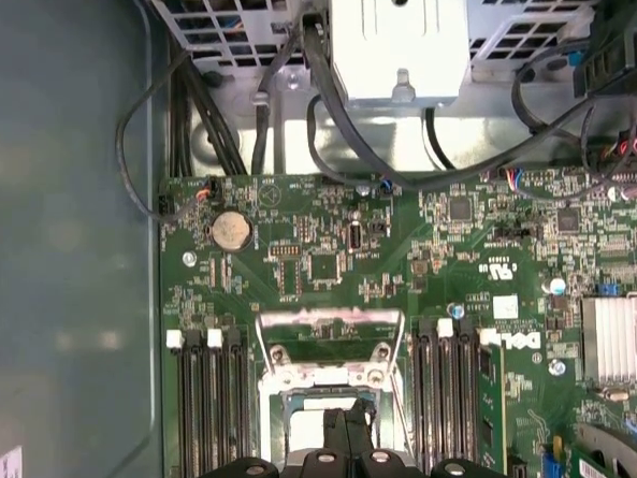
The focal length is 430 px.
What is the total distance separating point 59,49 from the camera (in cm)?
15.4

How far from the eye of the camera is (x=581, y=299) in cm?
22.6

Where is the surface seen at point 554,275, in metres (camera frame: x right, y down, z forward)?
(0.127, 0.020, 0.226)

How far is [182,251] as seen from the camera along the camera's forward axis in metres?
0.230

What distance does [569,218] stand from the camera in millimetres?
228

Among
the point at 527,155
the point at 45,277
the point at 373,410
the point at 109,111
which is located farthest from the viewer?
the point at 527,155

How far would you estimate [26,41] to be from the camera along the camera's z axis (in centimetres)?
13.7

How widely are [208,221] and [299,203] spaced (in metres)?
0.049

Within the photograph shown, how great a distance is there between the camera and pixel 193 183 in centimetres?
23.2

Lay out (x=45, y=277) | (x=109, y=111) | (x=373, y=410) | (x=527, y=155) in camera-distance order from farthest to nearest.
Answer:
1. (x=527, y=155)
2. (x=373, y=410)
3. (x=109, y=111)
4. (x=45, y=277)

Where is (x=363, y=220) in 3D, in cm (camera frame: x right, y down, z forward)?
(2.4, -1.0, 23.0)

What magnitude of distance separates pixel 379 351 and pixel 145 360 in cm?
12.1

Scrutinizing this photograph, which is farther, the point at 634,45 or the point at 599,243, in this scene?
the point at 599,243

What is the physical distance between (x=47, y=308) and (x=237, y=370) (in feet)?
0.343

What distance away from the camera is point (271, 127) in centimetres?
24.8

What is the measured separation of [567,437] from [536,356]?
0.151 ft

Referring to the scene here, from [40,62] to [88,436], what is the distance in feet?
0.448

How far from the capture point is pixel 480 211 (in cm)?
22.9

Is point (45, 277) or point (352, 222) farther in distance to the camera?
point (352, 222)

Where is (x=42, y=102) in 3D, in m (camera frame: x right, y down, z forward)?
(-0.093, -0.046, 0.143)

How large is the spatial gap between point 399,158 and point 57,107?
0.168 meters

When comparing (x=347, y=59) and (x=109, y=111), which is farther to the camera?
(x=109, y=111)

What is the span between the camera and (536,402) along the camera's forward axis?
22.3cm
